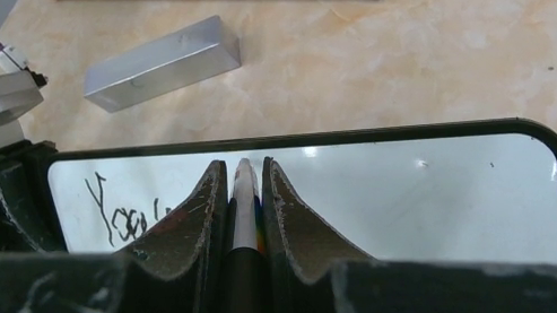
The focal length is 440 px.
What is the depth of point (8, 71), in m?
0.300
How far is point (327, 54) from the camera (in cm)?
40.8
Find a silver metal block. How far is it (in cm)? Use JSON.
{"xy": [203, 50], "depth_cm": 42.0}
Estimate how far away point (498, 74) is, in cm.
33.3
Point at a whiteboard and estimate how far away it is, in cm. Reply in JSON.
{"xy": [459, 197], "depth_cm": 18.8}
